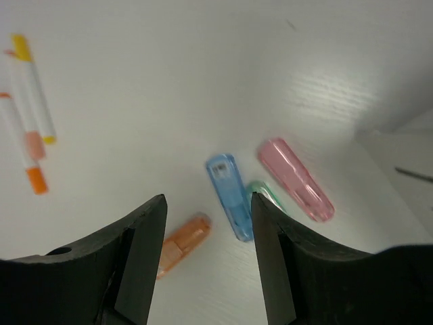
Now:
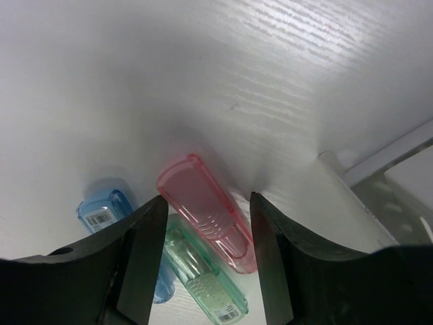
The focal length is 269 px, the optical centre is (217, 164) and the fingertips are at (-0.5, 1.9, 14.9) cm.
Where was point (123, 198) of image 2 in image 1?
[233, 158]
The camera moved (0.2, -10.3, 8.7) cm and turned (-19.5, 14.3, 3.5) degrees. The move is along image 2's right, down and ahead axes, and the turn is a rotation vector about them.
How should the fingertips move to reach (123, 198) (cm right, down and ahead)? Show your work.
Match in image 1: (233, 158)
Lens distortion: small
With the camera's turn undone = (233, 158) rotated by (19.5, -14.3, -3.5) degrees = (160, 62)
Disparity in y = 62 - 198 = -136 px
Pixels from centre = 62 - 164 = -102 px
Depth = (focal length * move down - pixels from centre * move ahead) / disparity = (269 * (-10.3) - (-102) * 8.7) / (-136) = (-2770.7 - (-887.4)) / (-136) = -1883.3 / (-136) = 13.8 cm
Right of the camera = (x - centre x) * depth / focal length = (123 - 217) * 13.8 / 269 = -4.8 cm
Down from the camera = (y - centre y) * depth / focal length = (198 - 164) * 13.8 / 269 = 1.7 cm
From the fingertips = (right, down, depth) - fingertips = (-4.8, 1.7, 13.8) - (-0.5, 1.9, 14.9) = (-4.3, -0.2, -1.1) cm
Between the fingers? maybe
